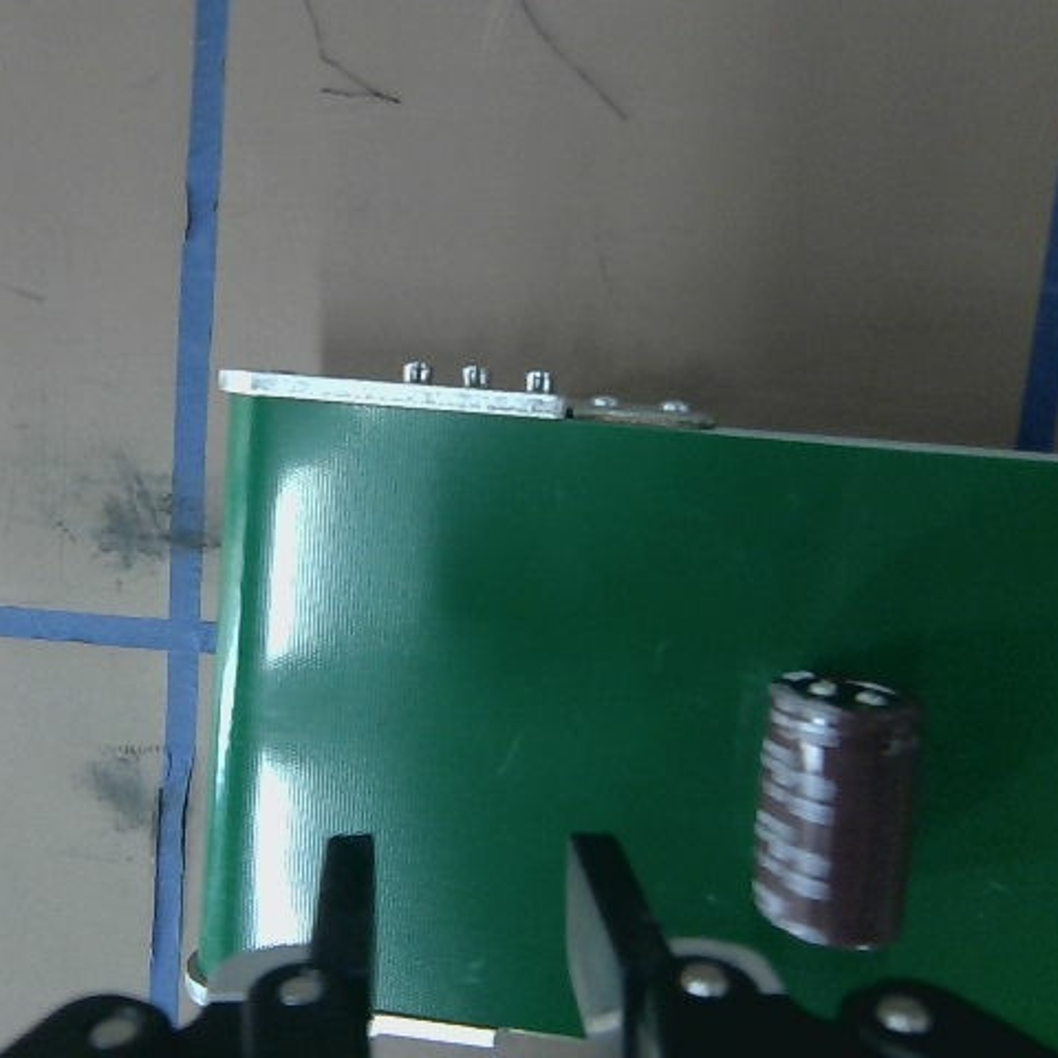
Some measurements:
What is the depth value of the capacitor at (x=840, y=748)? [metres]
~0.213 m
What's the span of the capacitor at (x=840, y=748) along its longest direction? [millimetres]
~56 mm
